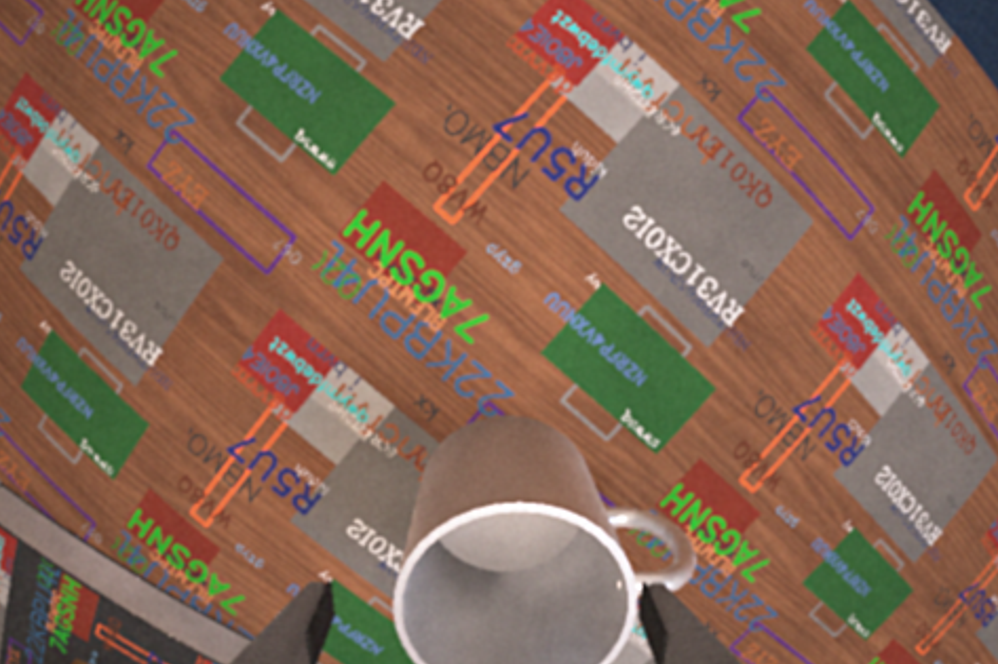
I need the distance from the fingertips to the book at <87, 616>. I need it in cm. Leave out the unit. Answer: 30.1
gripper axis vs the point at <250, 386>: inside 5 cm? Return a boolean. Answer: false
If the end effector travels 8 cm straight along where it's pointed, does it stop short of the mug at <520, 570>? Return a boolean. Answer: true
lateral delta fingertips to the mug at <520, 570>
I need it in cm. Leave out the unit. Use signs: + is right. Answer: 1.7
how far left or right do the fingers have to go to be in line with the point at <735, 414>
I need it in cm. Leave out the unit. Count right as positive. Answer: 13.2
